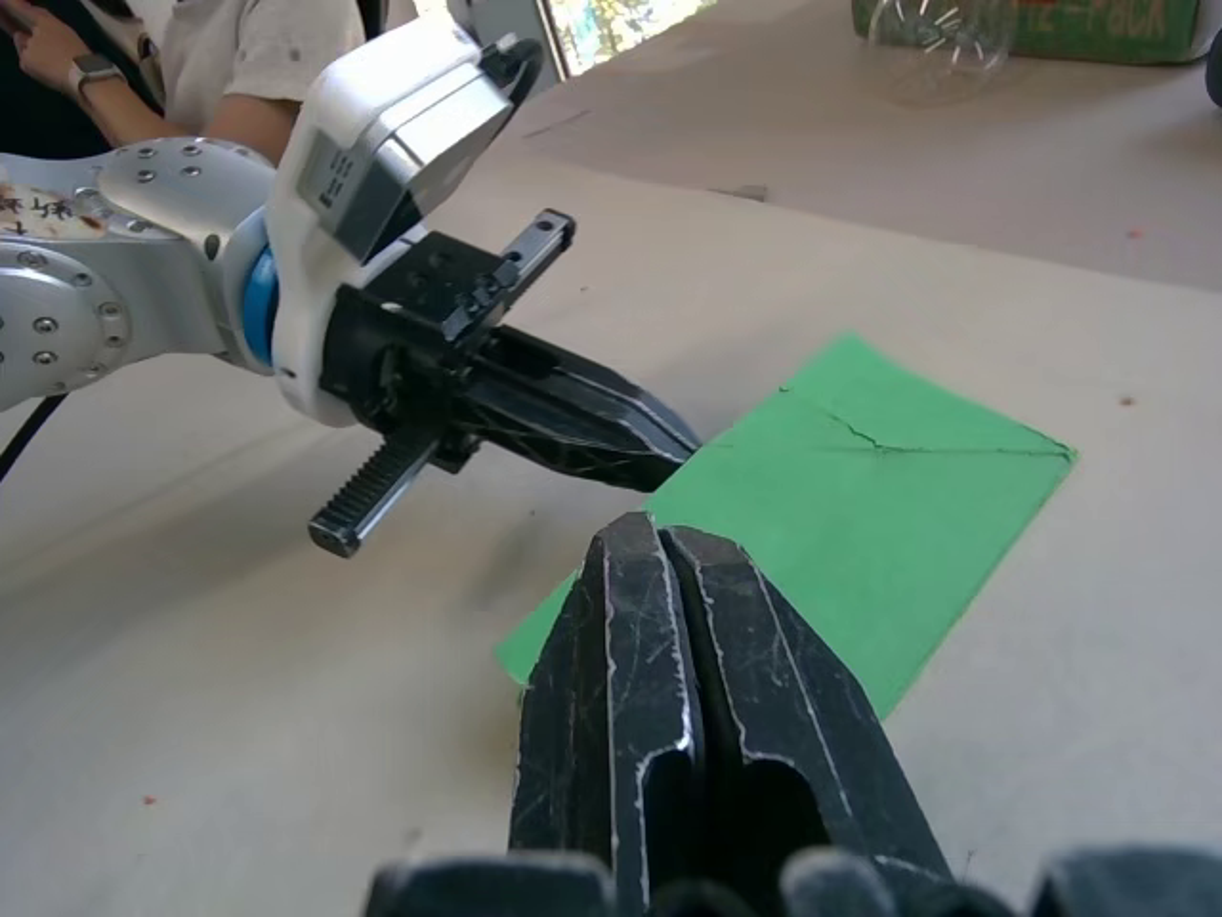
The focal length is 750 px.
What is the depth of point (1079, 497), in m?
0.187
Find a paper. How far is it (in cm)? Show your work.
Position in the image: (871, 488)
Opposite edges: (768, 402), (980, 586)
Apparent size = √((980 - 768)² + (586 - 402)²) = 281 px
Actual size ≈ 7.1 cm
Distance from the camera = focal length × actual size / apparent size = 750 × 7.1 / 281 = 19.0 cm
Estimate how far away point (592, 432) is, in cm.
19.8
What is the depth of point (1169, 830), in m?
0.134
